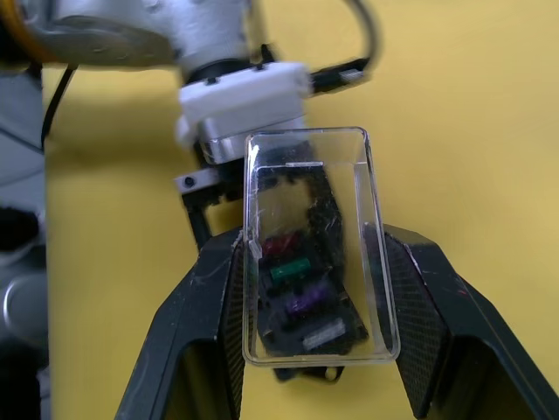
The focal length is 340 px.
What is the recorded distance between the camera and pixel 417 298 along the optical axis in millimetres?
68

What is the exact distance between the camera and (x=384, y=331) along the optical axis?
8.2 centimetres

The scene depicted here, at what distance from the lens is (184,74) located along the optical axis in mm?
177

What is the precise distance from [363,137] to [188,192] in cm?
10.2

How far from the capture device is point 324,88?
0.154 metres

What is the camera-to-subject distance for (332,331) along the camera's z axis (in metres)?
0.090

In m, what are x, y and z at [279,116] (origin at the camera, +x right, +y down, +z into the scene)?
(0.001, -0.036, 0.138)

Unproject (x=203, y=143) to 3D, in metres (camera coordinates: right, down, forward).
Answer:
(-0.031, -0.026, 0.139)

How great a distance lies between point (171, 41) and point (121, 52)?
3.4cm

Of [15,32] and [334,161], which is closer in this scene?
[334,161]

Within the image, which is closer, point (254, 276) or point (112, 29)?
point (254, 276)

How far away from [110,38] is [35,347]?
0.335m

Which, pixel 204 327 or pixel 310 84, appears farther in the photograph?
pixel 310 84

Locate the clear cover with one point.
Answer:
(316, 241)

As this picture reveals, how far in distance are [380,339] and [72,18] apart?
205 mm

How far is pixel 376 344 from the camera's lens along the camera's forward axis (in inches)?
3.31

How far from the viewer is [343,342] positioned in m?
0.088

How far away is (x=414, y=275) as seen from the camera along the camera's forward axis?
0.070 meters
